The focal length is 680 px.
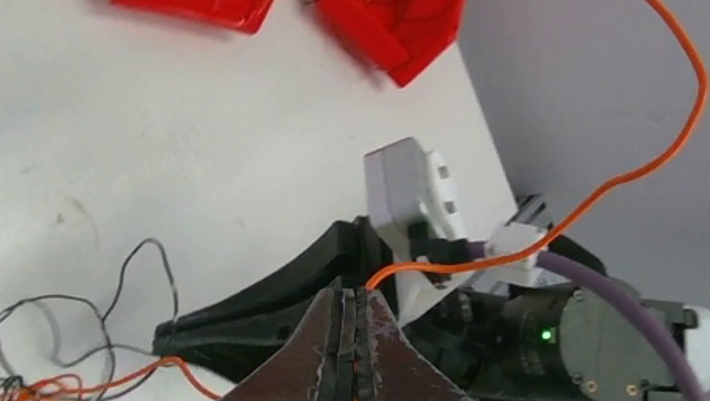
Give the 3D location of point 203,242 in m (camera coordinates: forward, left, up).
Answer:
(0.504, 0.112, -0.032)

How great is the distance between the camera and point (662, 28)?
2.284 feet

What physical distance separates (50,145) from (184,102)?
0.108 meters

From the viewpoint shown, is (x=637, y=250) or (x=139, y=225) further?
(x=637, y=250)

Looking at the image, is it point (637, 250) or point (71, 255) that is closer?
point (71, 255)

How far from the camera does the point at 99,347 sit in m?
0.437

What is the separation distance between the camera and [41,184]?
1.398ft

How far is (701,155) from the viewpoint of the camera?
72.4 centimetres

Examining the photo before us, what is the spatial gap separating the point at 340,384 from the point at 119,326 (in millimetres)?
395

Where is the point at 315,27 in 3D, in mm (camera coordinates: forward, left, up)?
(618, 35, 156)

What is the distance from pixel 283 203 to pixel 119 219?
0.143 metres

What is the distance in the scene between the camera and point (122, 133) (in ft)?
1.543

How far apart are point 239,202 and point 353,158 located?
138 millimetres

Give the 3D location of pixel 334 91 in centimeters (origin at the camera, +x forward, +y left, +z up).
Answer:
(62.5, 1.9, 10.0)

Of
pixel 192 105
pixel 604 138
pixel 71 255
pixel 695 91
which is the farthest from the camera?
pixel 604 138

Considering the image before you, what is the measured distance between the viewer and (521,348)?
0.309 metres

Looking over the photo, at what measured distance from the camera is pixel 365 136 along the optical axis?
0.644 meters

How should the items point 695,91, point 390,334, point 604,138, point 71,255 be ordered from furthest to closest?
point 604,138 → point 695,91 → point 71,255 → point 390,334

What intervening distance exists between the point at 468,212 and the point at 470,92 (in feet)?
0.467

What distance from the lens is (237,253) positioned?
524 mm

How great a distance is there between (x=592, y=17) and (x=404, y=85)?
0.802 ft

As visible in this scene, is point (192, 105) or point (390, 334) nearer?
point (390, 334)

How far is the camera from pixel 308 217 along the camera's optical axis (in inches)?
22.85
